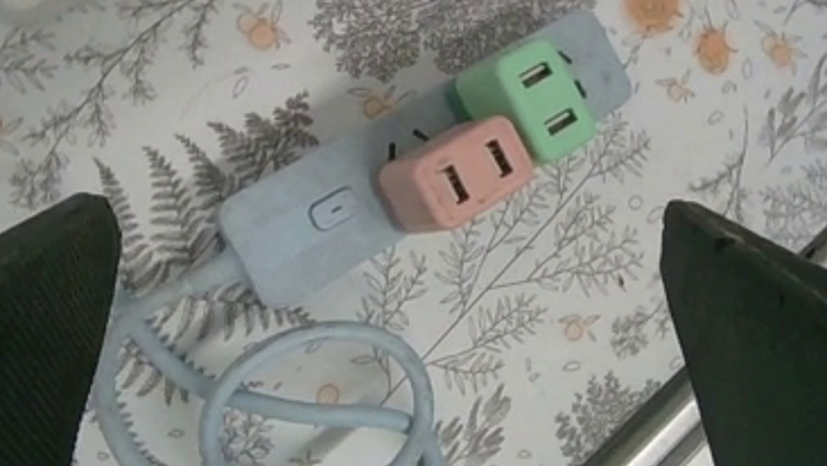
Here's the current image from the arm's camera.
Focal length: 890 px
Input: Based on the image, should the gripper go right or left to steer clear of the green plug at pixel (543, 100)?
Output: Left
Input: Would a person carrying the grey strip at pixel (308, 216) over to the pink plug at pixel (455, 177) have to move it toward the right or the left side of the photo?
Output: Right
Input: Moving the green plug at pixel (543, 100) toward the grey strip at pixel (308, 216): up or down, as seen in the picture?
Output: Down
